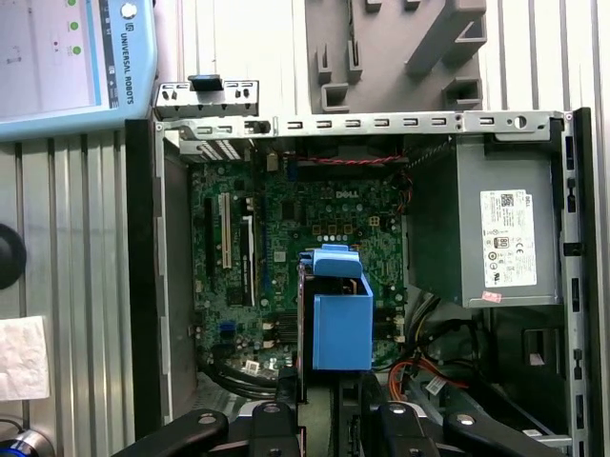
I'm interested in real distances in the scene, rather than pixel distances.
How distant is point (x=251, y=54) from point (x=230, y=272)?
265 mm
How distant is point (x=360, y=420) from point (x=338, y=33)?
448 mm
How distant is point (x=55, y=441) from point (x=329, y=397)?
480 mm
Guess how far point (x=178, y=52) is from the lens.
456 mm
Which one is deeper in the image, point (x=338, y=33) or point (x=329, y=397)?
Point (x=338, y=33)
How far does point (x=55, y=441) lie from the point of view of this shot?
447 mm
